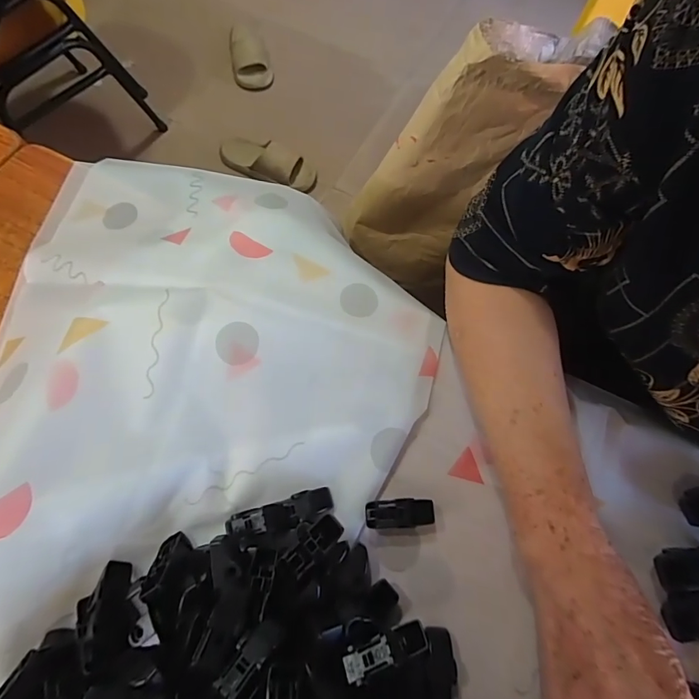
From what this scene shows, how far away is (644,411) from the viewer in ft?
1.23

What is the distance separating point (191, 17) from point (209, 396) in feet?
4.94

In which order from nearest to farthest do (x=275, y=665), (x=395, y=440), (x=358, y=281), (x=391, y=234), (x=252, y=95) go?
(x=275, y=665) → (x=395, y=440) → (x=358, y=281) → (x=391, y=234) → (x=252, y=95)

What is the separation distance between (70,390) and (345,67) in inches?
52.52

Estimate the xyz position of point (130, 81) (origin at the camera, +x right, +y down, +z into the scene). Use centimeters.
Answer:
(-52.6, -64.9, 101.8)

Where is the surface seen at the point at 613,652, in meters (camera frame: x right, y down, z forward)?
(0.144, 0.164, 0.243)

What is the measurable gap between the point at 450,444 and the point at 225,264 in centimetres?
22.9

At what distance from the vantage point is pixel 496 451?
0.30m

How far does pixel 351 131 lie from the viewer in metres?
1.29

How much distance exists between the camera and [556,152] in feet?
0.81

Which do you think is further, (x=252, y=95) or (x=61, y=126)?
(x=252, y=95)

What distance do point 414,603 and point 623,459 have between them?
0.616 feet

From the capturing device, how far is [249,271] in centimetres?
35.2

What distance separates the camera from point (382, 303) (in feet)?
1.18

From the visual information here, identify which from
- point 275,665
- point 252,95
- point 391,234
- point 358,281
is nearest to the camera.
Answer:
point 275,665

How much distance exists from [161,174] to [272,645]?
413 millimetres

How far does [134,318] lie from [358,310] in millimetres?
169

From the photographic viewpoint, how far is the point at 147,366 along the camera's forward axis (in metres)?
0.32

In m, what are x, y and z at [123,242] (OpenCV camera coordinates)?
(-0.201, -0.097, 0.389)

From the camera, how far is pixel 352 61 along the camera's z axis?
4.165 feet

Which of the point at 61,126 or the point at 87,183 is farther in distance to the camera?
the point at 61,126

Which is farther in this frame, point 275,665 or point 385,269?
point 385,269

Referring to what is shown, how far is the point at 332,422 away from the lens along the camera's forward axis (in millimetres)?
328
